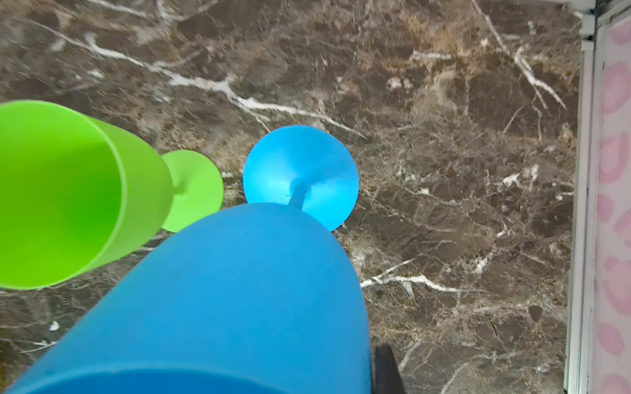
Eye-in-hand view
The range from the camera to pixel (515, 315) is 0.328 meters.
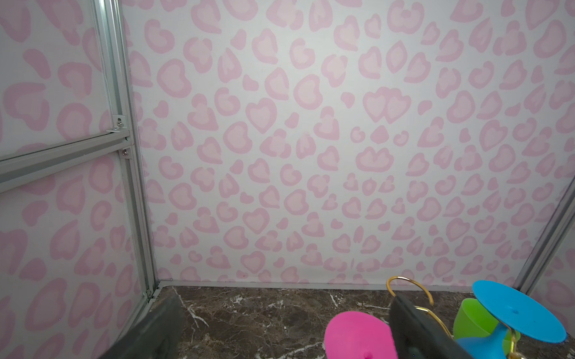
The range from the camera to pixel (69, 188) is 0.367 meters.
